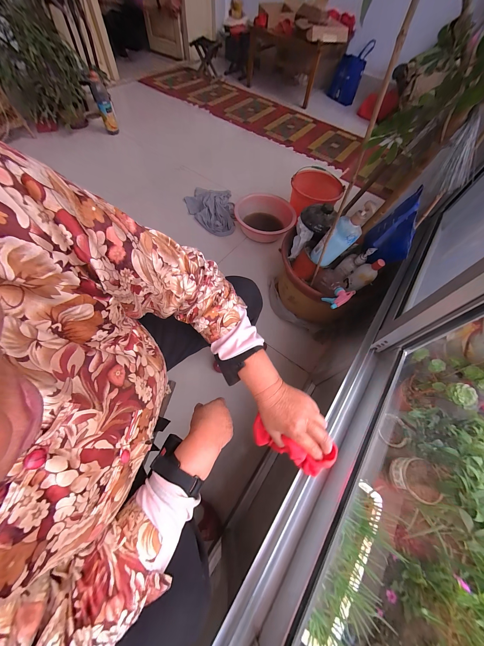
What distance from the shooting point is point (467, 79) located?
40.0 cm

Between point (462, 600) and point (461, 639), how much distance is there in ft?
0.406

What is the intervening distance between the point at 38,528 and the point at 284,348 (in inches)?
37.13

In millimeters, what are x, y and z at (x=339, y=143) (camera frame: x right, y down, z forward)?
(936, -1731, 2114)

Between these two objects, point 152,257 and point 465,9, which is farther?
point 465,9

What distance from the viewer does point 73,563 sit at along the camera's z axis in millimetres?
262

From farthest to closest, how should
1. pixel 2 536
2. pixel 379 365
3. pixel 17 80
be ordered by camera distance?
pixel 17 80
pixel 379 365
pixel 2 536

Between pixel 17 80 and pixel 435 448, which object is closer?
pixel 435 448

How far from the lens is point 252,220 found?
1.572 meters

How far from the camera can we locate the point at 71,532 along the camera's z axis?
214mm

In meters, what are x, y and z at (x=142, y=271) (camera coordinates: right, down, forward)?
(-0.116, -0.059, 0.256)

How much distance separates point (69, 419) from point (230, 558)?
29.45 inches

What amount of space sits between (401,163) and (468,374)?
0.938 m

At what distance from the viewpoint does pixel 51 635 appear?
20.3 centimetres

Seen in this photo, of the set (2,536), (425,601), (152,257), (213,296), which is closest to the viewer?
(2,536)

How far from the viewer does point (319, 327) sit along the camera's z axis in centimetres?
100.7

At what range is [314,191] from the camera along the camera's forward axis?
56.21 inches

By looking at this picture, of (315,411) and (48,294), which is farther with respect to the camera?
(315,411)

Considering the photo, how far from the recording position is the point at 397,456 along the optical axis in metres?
1.123

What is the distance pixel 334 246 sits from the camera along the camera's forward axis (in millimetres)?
736

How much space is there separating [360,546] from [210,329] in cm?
85.3

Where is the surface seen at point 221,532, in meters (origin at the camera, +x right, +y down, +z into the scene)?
(-0.066, 0.660, 0.692)

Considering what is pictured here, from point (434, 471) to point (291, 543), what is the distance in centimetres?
96.0
